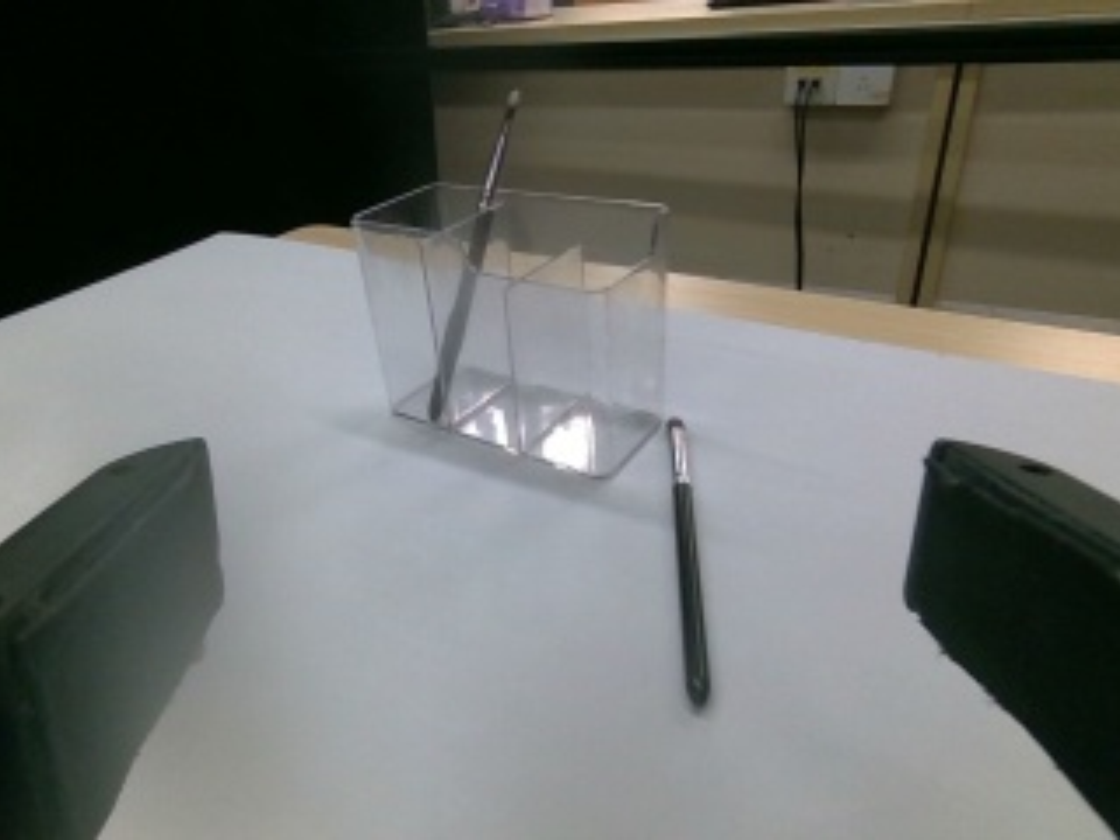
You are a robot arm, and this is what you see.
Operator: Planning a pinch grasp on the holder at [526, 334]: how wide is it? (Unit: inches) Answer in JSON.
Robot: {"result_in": 5.2}
